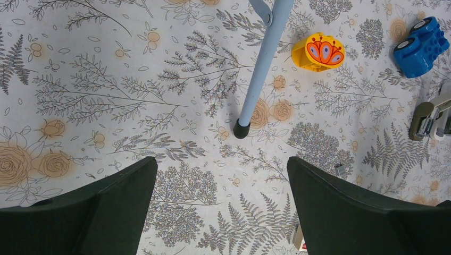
[request] Does the stapler appear on the left or right relative to the tool tip?
[reply] right
[request] How far ahead along the tool axis is the stapler from the TCP? I need it in centimetres. Just the number.
[reply] 18
[request] How far to the side of the end effector does the blue toy at pixel 417,51 lie? I need it in centimetres.
[reply] 29 right
[request] Along the approach direction, how far must the gripper still advance to reach the blue toy at pixel 417,51? I need it in centimetres. Just the number.
[reply] 23
